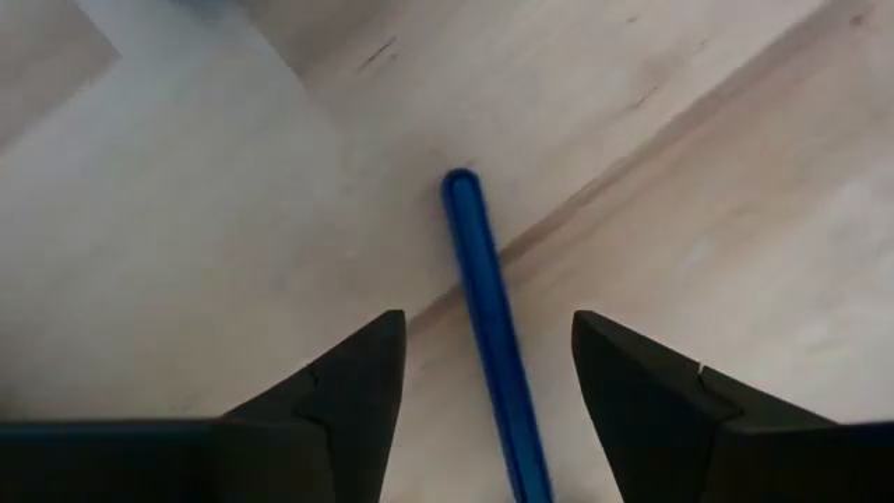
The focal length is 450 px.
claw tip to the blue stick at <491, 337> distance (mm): 5
